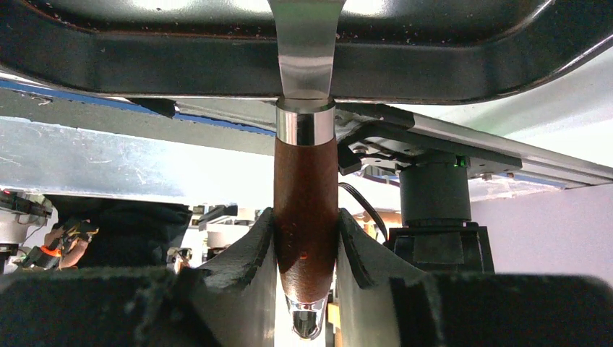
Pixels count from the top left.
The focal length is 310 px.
### i need the depth for the surface at (596, 87)
18.6 centimeters.

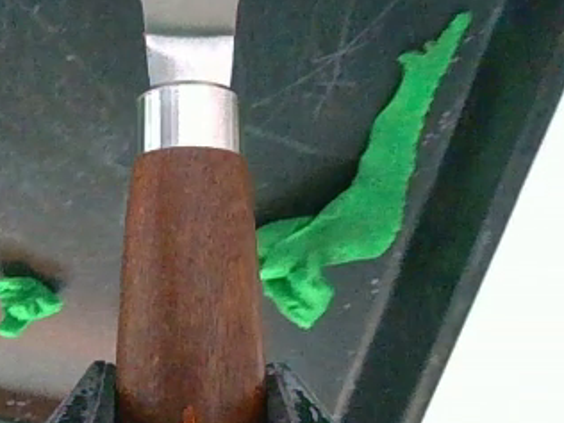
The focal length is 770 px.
### i need the depth for the surface at (49, 66)
20.6 centimeters.

